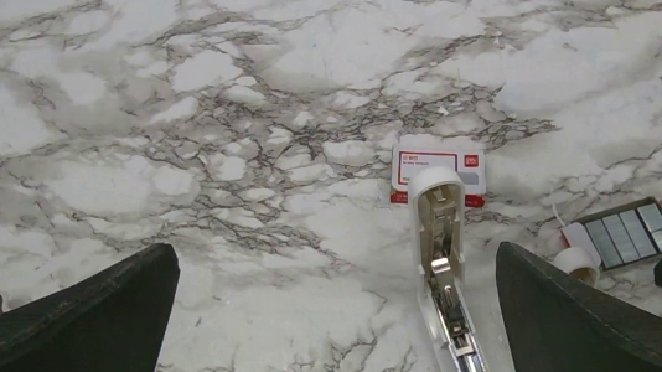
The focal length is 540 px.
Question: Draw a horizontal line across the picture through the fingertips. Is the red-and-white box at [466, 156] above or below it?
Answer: above

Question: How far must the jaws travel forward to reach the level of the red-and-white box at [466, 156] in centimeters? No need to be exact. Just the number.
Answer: 19

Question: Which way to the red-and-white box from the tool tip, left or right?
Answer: right

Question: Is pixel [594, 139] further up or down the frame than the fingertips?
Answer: up

